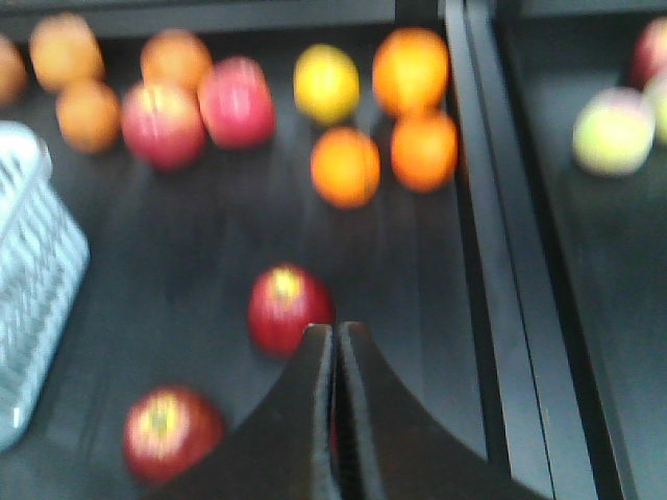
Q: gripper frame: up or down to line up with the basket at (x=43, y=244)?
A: down
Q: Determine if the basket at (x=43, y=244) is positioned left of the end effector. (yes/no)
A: yes
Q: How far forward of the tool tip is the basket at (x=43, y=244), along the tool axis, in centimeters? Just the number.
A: 32.4
